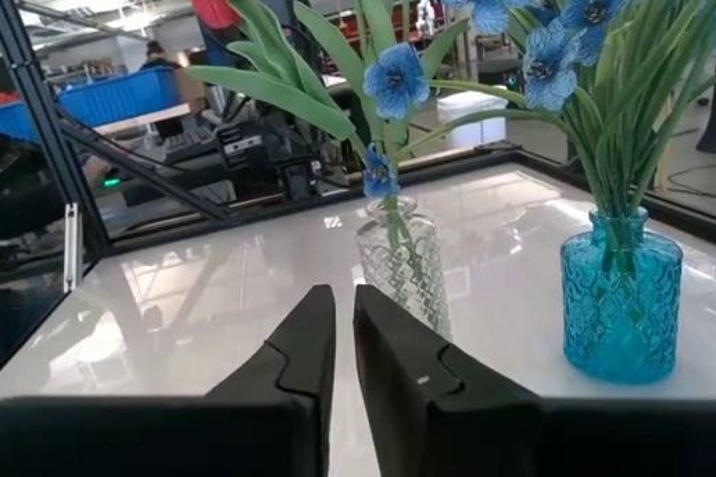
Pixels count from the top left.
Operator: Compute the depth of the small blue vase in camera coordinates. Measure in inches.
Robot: 10.6 inches
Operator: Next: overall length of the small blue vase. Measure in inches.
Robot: 4.1 inches
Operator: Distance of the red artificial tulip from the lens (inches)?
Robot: 11.9 inches
